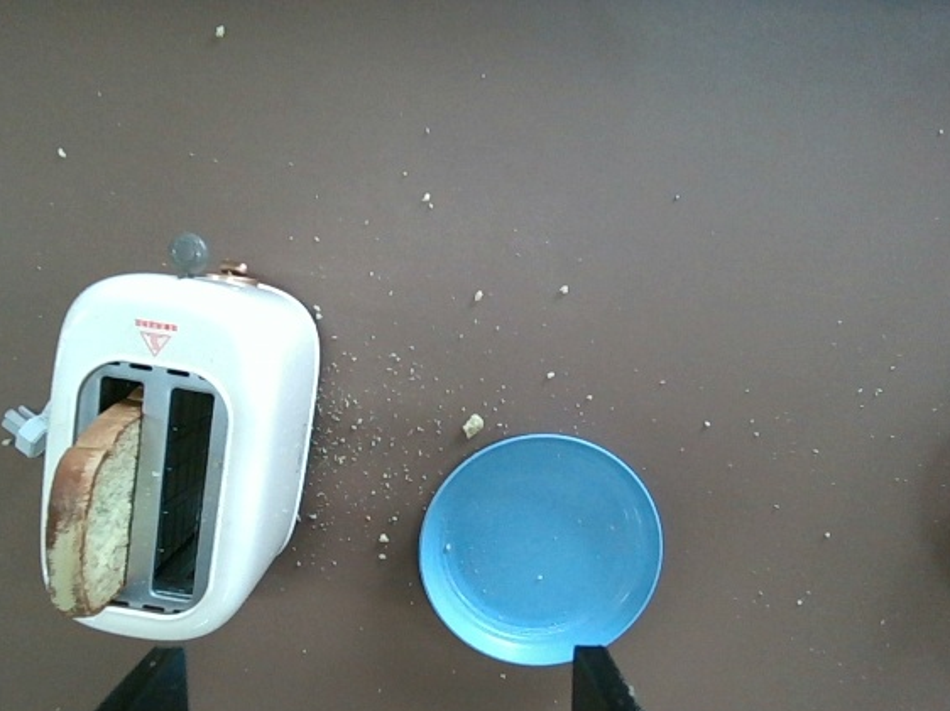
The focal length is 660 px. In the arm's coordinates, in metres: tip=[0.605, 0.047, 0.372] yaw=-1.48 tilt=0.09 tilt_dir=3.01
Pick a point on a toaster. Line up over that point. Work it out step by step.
Toaster: pixel (183, 458)
Going straight down, the gripper lands at: (419, 406)
Error right in the picture ≈ -0.145 m
Error up in the picture ≈ -0.009 m
Picture right, in the arm's axes = (cos(yaw), sin(yaw)) = (cos(-1.48), sin(-1.48)) = (0.091, -0.996)
Picture up, in the arm's axes = (-sin(yaw), cos(yaw)) = (0.996, 0.091)
Move = error right · picture right + error up · picture up = -0.145 · (0.091, -0.996) + (-0.009) · (0.996, 0.091) = (-0.022, 0.144) m
Goal = tip + move = (0.605, 0.047) + (-0.022, 0.144) = (0.583, 0.191) m
Distance to move = √((-0.022)² + 0.144²) = 0.146 m
Lined up already (within 0.02 m)? 0.146 ≥ 0.02, so no
